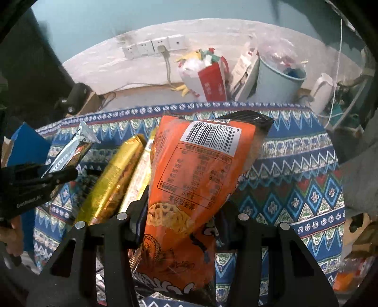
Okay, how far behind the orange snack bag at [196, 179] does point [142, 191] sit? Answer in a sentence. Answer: The gap is 3.7 inches.
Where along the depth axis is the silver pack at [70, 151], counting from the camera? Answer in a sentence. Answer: The camera is 6.2 inches from the silver pack at [70, 151].
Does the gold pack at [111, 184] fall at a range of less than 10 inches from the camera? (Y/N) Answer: Y
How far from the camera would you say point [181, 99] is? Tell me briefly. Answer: Roughly 30.6 inches.
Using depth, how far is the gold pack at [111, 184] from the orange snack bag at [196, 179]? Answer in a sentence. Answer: The distance is about 5.4 inches.
